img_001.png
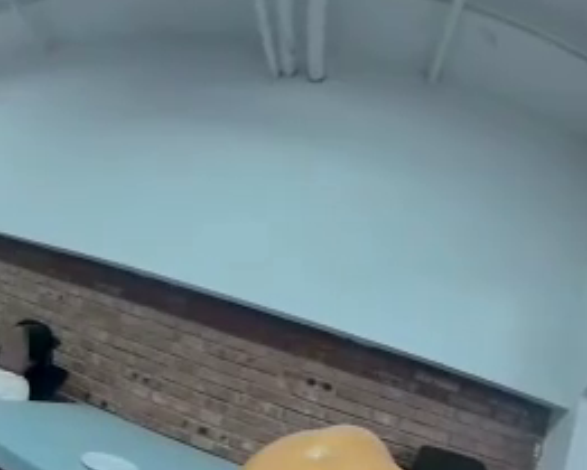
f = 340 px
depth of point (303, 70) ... 2.08 m
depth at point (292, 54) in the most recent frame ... 1.96 m
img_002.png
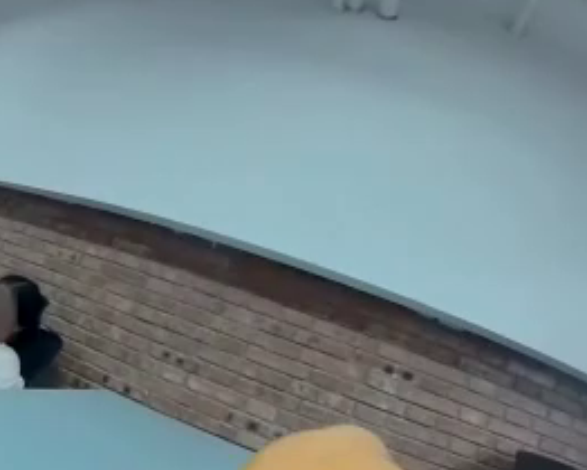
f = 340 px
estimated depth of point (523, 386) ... 1.02 m
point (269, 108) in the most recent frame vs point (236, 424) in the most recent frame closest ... point (236, 424) in the most recent frame
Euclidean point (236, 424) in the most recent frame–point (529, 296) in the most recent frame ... 1.14 m
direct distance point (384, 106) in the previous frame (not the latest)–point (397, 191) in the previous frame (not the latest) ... 0.58 m
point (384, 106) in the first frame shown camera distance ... 1.92 m
